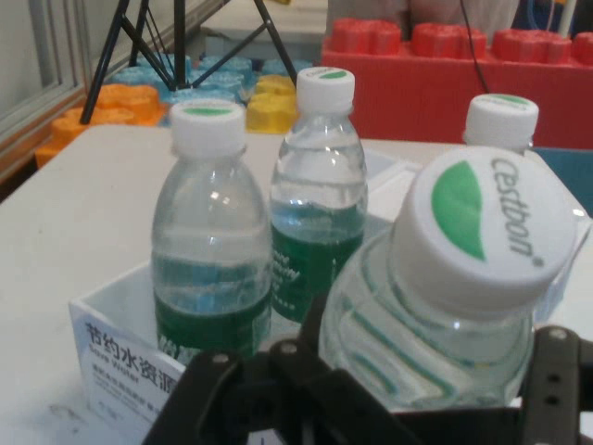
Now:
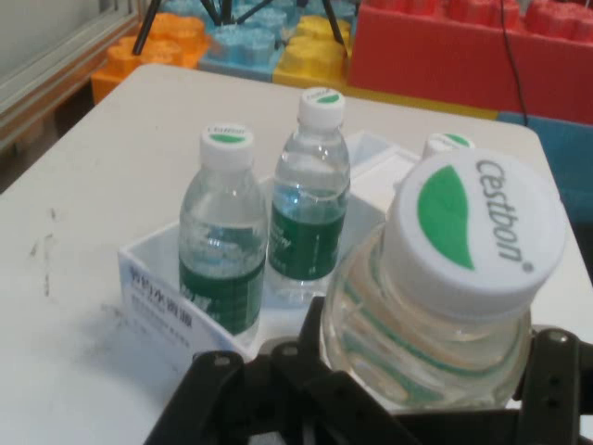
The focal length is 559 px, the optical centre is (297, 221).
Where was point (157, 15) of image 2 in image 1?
[105, 86]
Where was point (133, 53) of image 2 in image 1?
[81, 122]
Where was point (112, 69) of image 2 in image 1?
[59, 142]
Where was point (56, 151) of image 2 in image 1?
out of view
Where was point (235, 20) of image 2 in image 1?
[191, 84]
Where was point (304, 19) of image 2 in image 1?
[262, 79]
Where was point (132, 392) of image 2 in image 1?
out of view
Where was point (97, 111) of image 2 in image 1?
[39, 177]
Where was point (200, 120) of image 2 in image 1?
[163, 174]
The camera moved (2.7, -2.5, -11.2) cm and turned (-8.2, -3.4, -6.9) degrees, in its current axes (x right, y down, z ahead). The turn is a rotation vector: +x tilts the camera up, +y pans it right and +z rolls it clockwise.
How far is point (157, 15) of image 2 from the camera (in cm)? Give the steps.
Match in image 1: (105, 86)
Lens distortion: small
Corrected for the turn = (105, 86) rotated by (8.2, 3.4, 6.9) degrees = (156, -20)
Shift in y = -20 - 15 = -35 px
Pixels from centre = -20 - 221 = -241 px
Depth = (focal length * move down - pixels from centre * move ahead) / shift = (559 * (-2.5) - (-241) * (-11.2)) / (-35) = (-1397.5 - 2699.2) / (-35) = -4096.7 / (-35) = 117.0 cm
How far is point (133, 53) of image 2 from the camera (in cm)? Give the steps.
Match in image 1: (81, 122)
Lens distortion: small
Corrected for the turn = (81, 122) rotated by (8.2, 3.4, 6.9) degrees = (129, 16)
Shift in y = 16 - 53 = -37 px
Pixels from centre = 16 - 221 = -205 px
Depth = (focal length * move down - pixels from centre * move ahead) / shift = (559 * (-2.5) - (-205) * (-11.2)) / (-37) = (-1397.5 - 2296) / (-37) = -3693.5 / (-37) = 99.8 cm
